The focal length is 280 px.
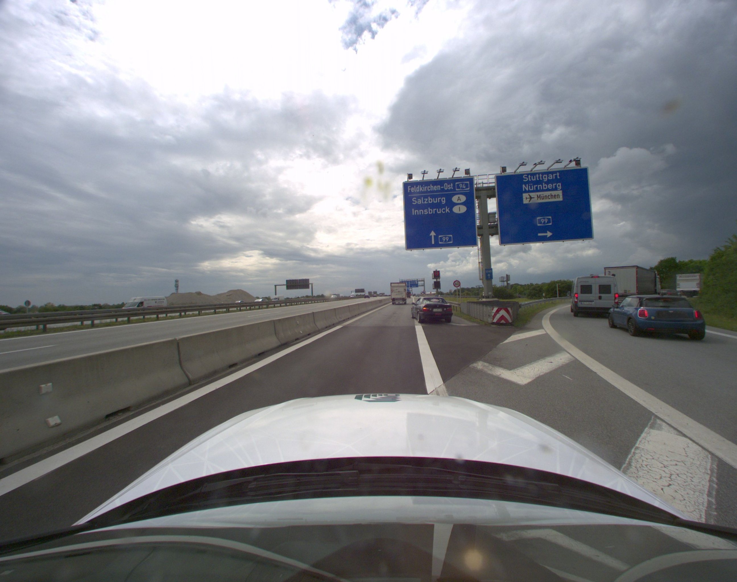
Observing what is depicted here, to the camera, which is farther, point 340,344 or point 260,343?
point 340,344

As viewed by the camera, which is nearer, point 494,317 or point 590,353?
point 590,353

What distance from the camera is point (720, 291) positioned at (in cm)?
1960

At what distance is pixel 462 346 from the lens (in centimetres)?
766

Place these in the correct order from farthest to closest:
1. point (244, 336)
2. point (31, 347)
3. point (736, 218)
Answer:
point (736, 218) > point (31, 347) > point (244, 336)

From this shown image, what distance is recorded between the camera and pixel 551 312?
65.2 ft

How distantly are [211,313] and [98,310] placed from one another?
1052cm

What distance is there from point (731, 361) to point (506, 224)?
56.9ft

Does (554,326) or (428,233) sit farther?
(428,233)

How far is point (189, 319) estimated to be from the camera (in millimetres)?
19891

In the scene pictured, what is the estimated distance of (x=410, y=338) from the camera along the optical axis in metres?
9.22

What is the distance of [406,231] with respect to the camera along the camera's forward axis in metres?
22.6

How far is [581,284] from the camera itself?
16.5 meters

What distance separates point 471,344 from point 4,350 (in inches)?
577

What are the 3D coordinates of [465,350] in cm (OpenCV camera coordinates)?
(238, 157, 717)

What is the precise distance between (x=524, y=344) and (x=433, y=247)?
15268 millimetres

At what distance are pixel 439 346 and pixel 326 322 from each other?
6776mm

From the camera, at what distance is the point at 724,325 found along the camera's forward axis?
11.8 m

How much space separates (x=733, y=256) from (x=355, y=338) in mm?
27004

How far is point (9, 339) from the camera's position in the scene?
37.6ft

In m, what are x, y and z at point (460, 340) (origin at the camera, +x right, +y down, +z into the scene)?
(2.79, 1.60, 8.86)

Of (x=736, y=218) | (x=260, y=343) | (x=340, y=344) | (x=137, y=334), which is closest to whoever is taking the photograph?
(x=260, y=343)

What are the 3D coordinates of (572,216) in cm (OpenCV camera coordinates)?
(1536, -552, 2129)
